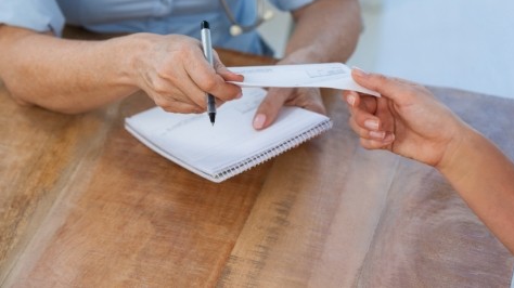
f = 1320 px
How far off is the white paper slip from whoever took this picture?
Answer: Maybe 1.51 meters.
Depth reading at the notebook spiral binding?
Answer: Estimated at 1.57 meters.
Estimate the distance from the camera to the surface at (x=128, y=210).
Answer: I'd say 1.51 meters.
Compute the depth of the black pen in camera coordinates.
Answer: It's about 1.50 meters away.
how far is it the blank notebook page @ (x=225, y=135) to the notebook spiral binding @ (x=274, y=151)
Answer: The distance is about 0.07 meters.
How long would a straight line from the white paper slip @ (x=300, y=76) to the black pen @ (x=210, y=61) be?
Answer: Estimated: 0.10 meters.
i need the depth for the blank notebook page
Answer: 1.60 meters.
